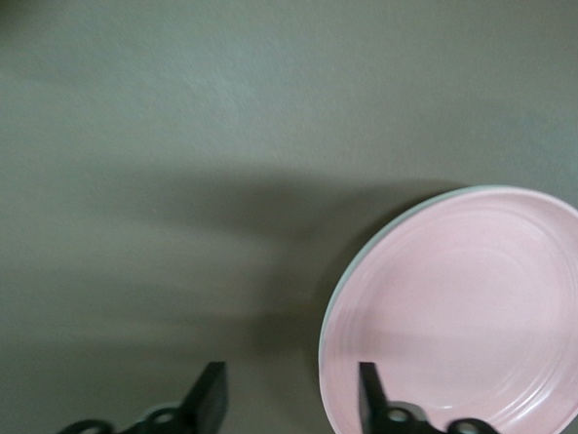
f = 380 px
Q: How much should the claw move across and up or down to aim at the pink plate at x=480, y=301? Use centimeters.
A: 11.9 to the right / 1.3 up
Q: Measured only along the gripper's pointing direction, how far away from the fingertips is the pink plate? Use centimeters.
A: 8.5
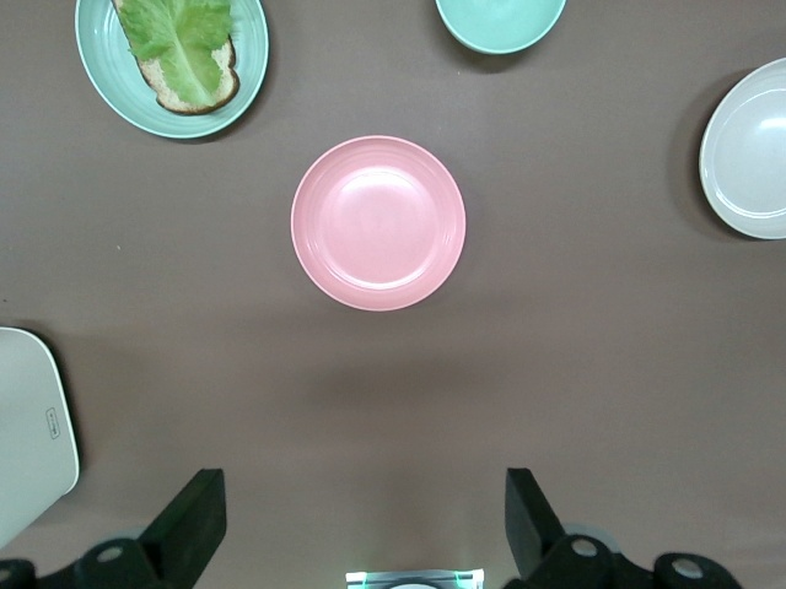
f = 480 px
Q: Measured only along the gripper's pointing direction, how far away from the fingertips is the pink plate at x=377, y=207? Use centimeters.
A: 40.3
